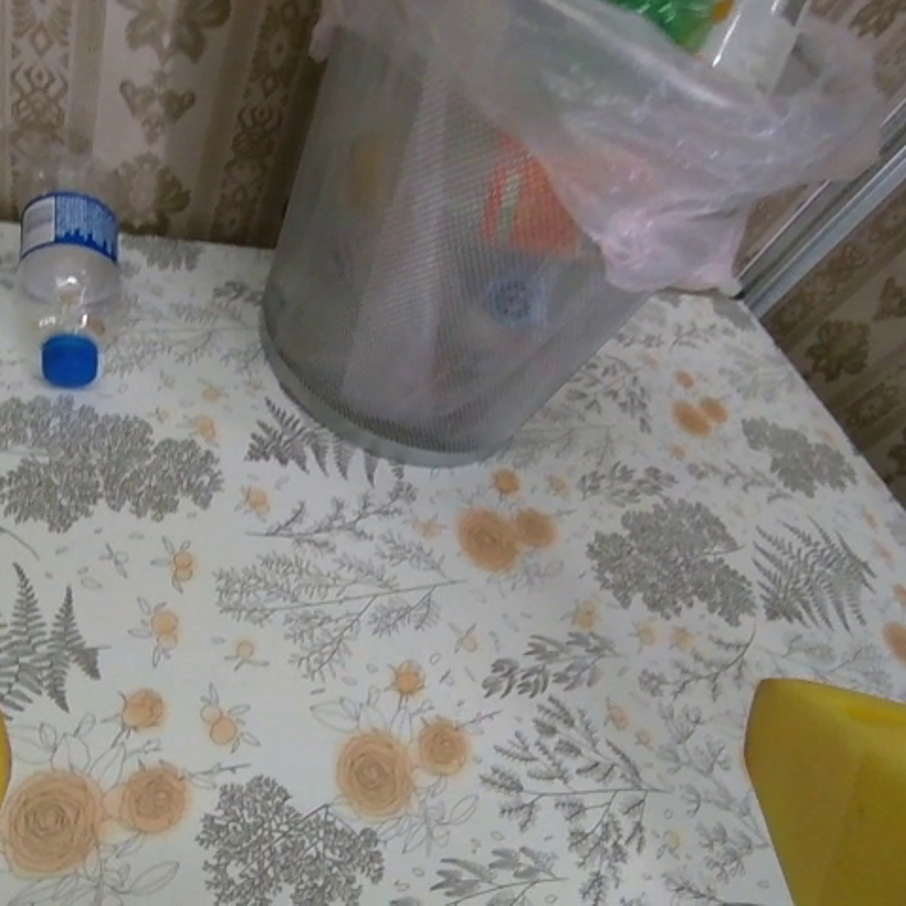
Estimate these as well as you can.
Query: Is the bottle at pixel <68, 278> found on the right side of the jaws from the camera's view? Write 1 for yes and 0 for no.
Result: 0
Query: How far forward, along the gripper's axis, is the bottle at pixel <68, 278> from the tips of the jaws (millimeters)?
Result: 352 mm
